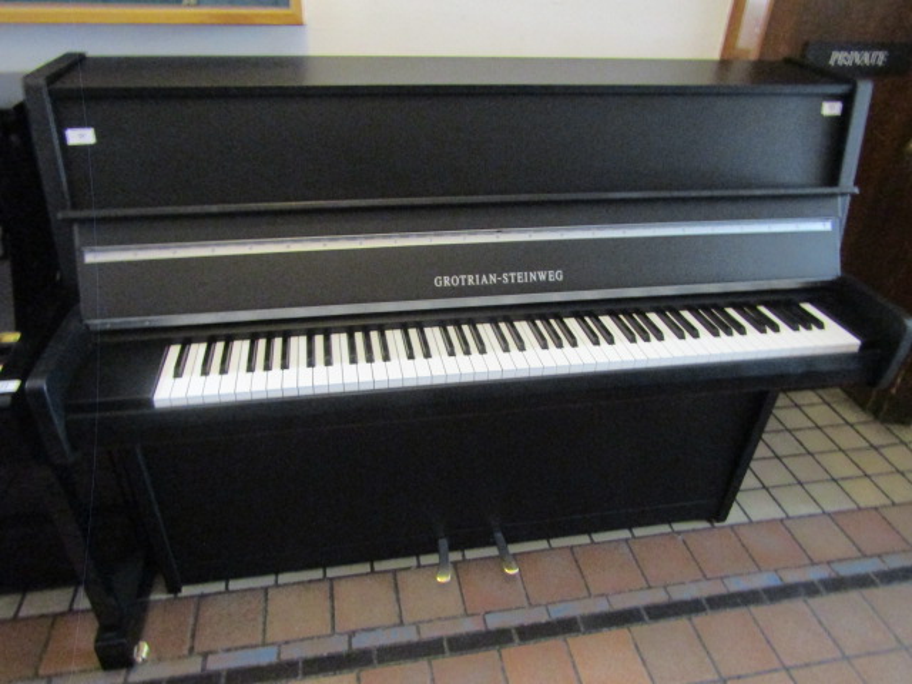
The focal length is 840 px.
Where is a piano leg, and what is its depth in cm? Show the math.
Location: (100, 576)
Endpoints: (50, 466), (137, 660)
Size in the image = sqrt((137 - 50)^2 + (660 - 466)^2) = 213 px
Real size ≈ 41.5 cm
Depth = focal length * real size / size in the image = 840 * 41.5 / 213 = 163.7 cm
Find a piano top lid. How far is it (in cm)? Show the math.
Location: (421, 74)
Endpoints: (61, 74), (848, 86)
Size in the image = sqrt((848 - 61)^2 + (86 - 74)^2) = 787 px
Real size ≈ 151.5 cm
Depth = focal length * real size / size in the image = 840 * 151.5 / 787 = 161.7 cm
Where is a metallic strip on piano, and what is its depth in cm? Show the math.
Location: (436, 241)
Endpoints: (83, 252), (830, 224)
Size in the image = sqrt((830 - 83)^2 + (252 - 224)^2) = 748 px
Real size ≈ 134.5 cm
Depth = focal length * real size / size in the image = 840 * 134.5 / 748 = 151.0 cm
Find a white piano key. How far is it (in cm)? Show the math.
Location: (214, 376)
Endpoints: (210, 402), (220, 339)
Size in the image = sqrt((220 - 210)^2 + (402 - 339)^2) = 64 px
Real size ≈ 10.4 cm
Depth = focal length * real size / size in the image = 840 * 10.4 / 64 = 136.5 cm
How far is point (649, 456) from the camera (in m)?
1.913
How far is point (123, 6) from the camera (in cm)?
175.7
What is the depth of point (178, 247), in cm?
147.1
